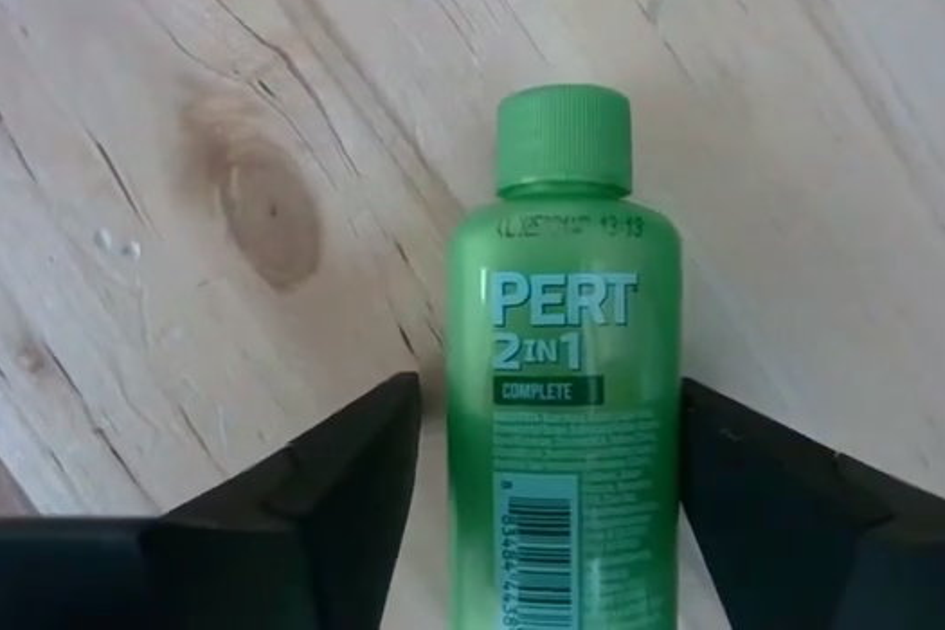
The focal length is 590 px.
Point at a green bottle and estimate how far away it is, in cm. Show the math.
Location: (564, 299)
Opposite edges: (449, 357), (677, 357)
Span in the image = 677 − 449 = 228 px
Physical span ≈ 3.6 cm
Distance from the camera = focal length × physical span ÷ span in the image = 590 × 3.6 ÷ 228 = 9.3 cm
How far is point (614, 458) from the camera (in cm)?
8.7
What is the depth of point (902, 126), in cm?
12.0
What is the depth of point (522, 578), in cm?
8.7
